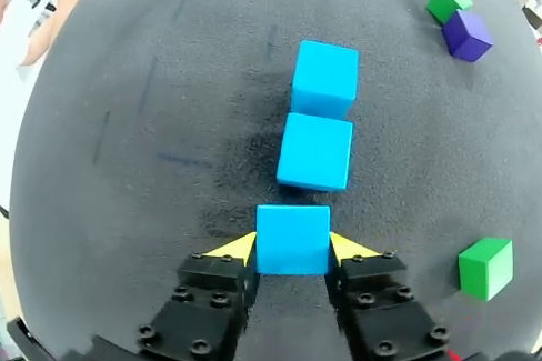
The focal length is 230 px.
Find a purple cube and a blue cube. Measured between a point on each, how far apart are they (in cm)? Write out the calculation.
Purple cube: pixel (467, 36), depth ≈ 12.6 cm
Blue cube: pixel (323, 89), depth ≈ 10.7 cm
Offset across the image ≈ 13.2 cm
Depth offset = 12.6 − 10.7 = 1.9 cm
Total distance = √(offset across the image² + depth offset²) = √(13.2² + 1.9²) = 13.3 cm
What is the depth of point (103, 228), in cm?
11.4
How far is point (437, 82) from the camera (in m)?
0.14
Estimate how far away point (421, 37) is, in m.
0.15
